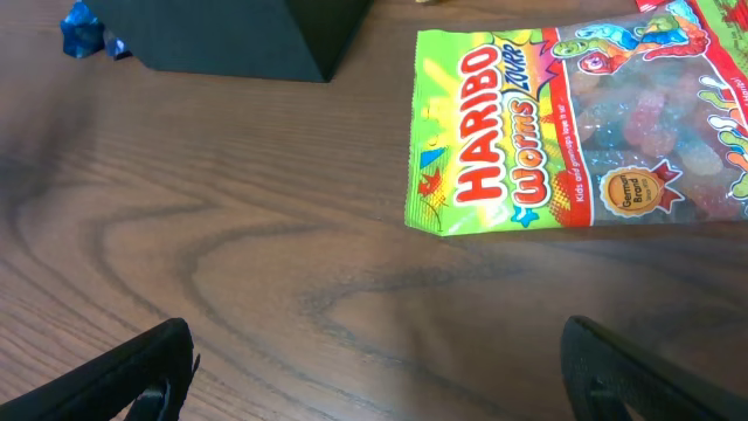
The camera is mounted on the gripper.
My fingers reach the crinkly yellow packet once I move 4.2 inches to the right, 1.1 inches up and 4.7 inches forward.
